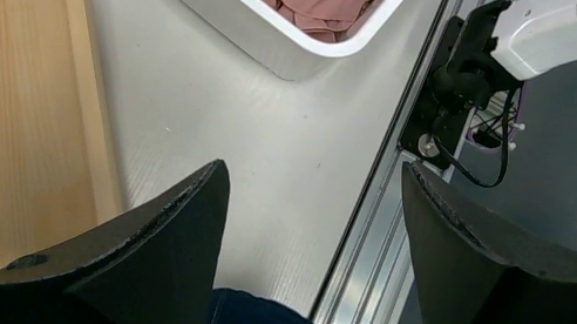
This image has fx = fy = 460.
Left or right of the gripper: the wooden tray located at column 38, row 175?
left
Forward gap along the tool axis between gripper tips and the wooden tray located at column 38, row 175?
149mm
